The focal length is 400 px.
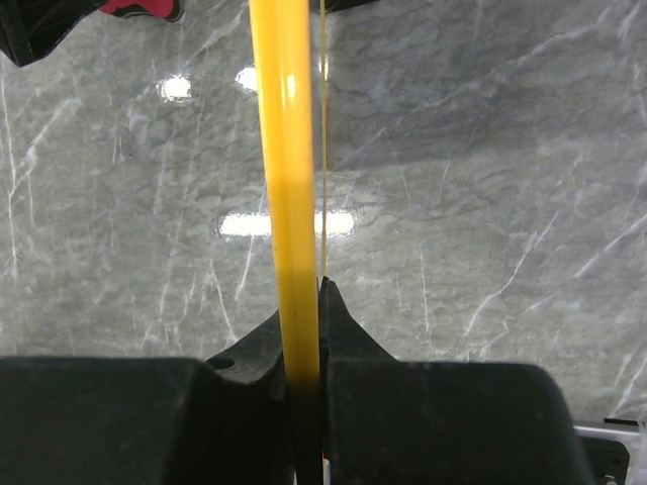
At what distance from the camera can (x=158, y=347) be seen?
45.7cm

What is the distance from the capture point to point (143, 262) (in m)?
0.42

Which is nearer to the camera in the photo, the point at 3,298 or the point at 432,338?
the point at 432,338

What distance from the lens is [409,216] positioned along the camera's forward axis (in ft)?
1.11

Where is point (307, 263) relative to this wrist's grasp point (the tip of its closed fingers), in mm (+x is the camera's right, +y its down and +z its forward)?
(1, -15, -82)

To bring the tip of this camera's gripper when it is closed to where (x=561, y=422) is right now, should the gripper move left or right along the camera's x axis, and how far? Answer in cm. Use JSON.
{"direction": "right", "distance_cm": 2.3}

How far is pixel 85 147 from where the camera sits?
1.287ft

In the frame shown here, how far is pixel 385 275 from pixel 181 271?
0.21m

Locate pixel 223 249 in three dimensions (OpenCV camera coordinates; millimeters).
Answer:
(-106, 9, 392)

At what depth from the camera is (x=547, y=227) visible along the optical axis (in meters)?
0.32

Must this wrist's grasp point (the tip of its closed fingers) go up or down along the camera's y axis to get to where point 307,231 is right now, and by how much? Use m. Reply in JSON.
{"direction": "up", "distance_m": 0.020}

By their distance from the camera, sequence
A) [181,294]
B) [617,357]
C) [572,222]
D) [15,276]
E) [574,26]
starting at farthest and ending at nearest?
[15,276] > [181,294] > [617,357] > [572,222] > [574,26]

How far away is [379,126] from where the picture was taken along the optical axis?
0.32 metres

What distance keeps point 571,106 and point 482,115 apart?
0.200ft

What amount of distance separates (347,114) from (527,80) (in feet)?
0.44

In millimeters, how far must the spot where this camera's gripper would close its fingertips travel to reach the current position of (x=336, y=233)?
211

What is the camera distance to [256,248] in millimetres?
383

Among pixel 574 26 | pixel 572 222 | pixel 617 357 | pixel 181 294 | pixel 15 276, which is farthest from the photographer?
pixel 15 276

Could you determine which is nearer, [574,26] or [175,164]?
[574,26]

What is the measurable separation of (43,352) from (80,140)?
0.30 metres

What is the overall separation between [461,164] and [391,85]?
83mm

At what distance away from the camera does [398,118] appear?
1.032ft

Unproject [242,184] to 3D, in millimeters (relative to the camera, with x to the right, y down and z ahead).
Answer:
(-82, -52, 365)

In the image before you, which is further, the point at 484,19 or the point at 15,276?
the point at 15,276

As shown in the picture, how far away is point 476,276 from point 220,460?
0.33m

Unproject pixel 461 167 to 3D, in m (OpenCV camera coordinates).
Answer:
(0.104, -0.058, 0.315)

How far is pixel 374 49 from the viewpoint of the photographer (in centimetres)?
30.2
